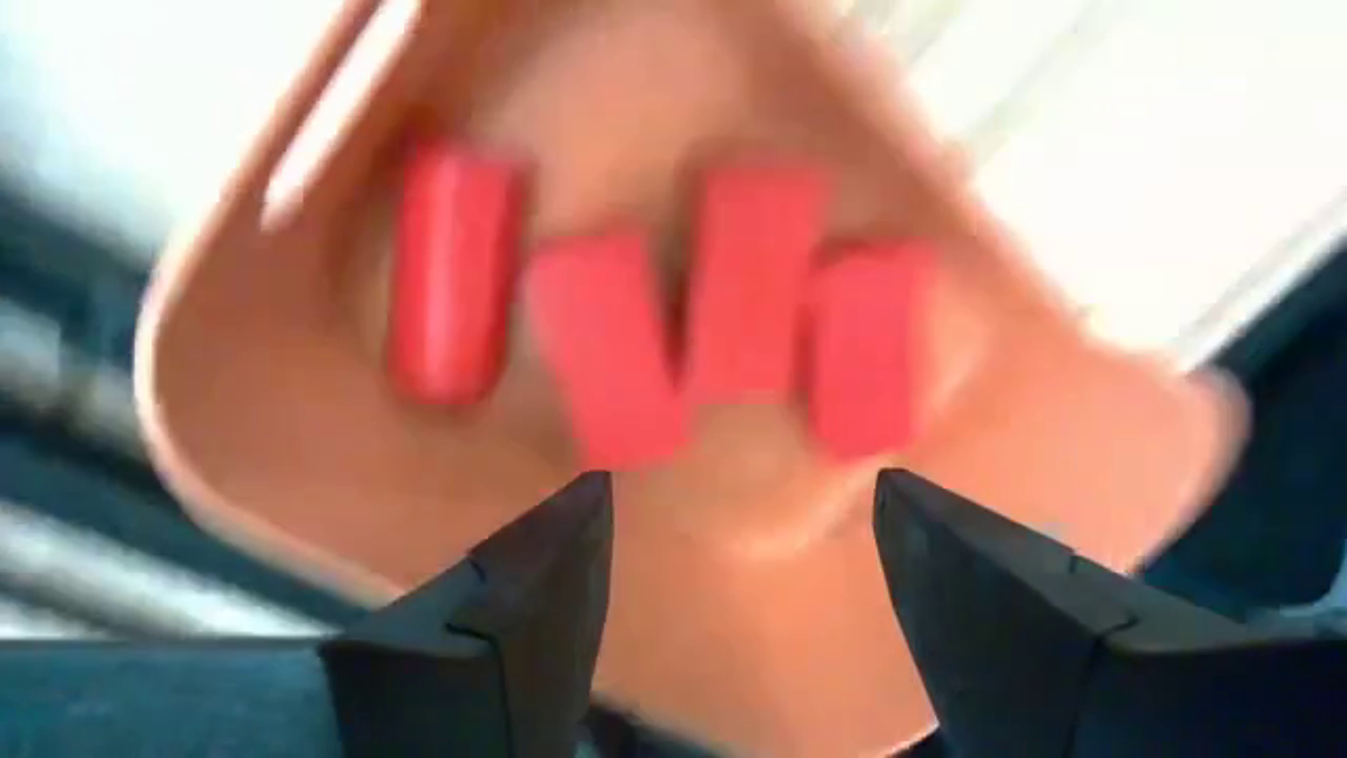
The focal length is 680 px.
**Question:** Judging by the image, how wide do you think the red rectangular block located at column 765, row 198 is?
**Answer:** 0.029 meters

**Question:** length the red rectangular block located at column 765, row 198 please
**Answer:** 0.062 meters

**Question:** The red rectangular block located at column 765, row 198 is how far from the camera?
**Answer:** 0.164 meters

